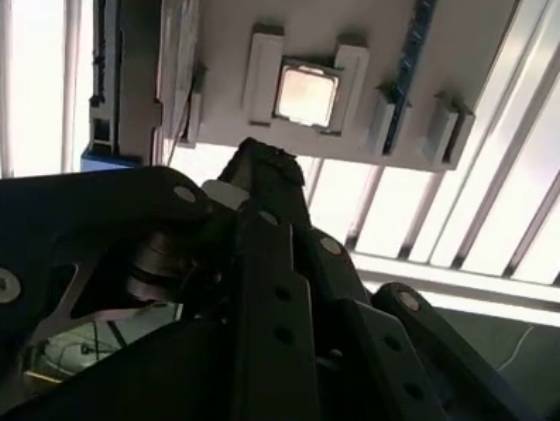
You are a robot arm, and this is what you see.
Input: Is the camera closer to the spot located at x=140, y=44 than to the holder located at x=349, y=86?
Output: yes
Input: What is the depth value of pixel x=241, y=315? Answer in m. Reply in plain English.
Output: It's roughly 0.084 m from the lens.
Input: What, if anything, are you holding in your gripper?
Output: Nothing visible
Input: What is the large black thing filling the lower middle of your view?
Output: A robot gripper
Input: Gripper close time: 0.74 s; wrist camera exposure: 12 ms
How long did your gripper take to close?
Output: Your log gives a gripper close time of 0.74 s.
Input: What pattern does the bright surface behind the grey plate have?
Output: Parallel slats or stripes
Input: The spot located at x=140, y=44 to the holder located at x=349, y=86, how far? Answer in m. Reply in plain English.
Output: They're about 0.176 m apart.
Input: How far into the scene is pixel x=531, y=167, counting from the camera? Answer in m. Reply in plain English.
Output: Around 0.377 m.
